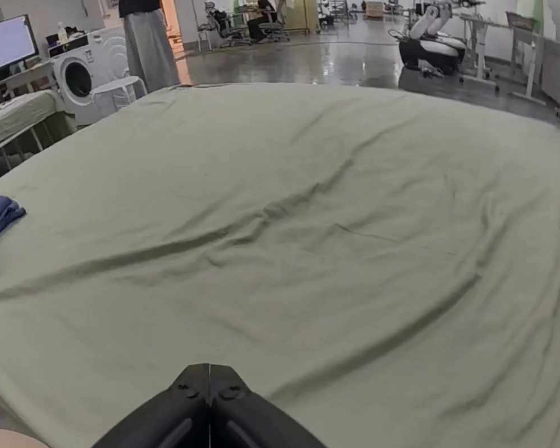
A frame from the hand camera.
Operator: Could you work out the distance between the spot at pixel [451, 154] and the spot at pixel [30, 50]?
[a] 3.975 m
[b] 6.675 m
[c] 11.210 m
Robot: b
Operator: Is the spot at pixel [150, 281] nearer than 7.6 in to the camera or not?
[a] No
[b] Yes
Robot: a
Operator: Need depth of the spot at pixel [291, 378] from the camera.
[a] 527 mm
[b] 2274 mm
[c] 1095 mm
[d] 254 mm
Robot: d
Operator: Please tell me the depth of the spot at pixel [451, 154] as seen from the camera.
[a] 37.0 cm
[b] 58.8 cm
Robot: b
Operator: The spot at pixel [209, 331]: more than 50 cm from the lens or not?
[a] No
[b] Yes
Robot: a
